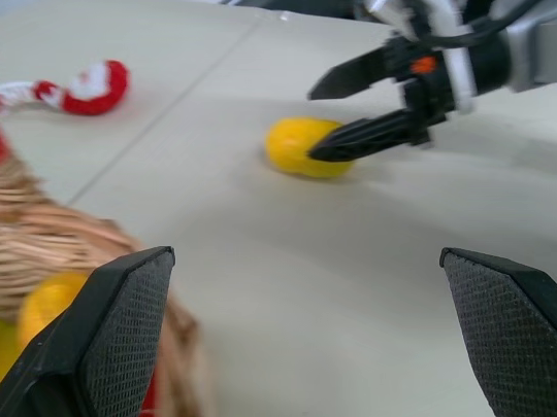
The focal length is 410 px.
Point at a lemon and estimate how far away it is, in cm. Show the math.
Position in the image: (292, 137)
Edges: (309, 117), (309, 176)
Span in the image = 176 - 117 = 59 px
True span ≈ 4.7 cm
Depth = focal length · true span / span in the image = 410 · 4.7 / 59 = 32.7 cm
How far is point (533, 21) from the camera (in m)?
0.237
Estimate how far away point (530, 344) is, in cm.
6.8
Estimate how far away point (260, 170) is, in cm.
34.6
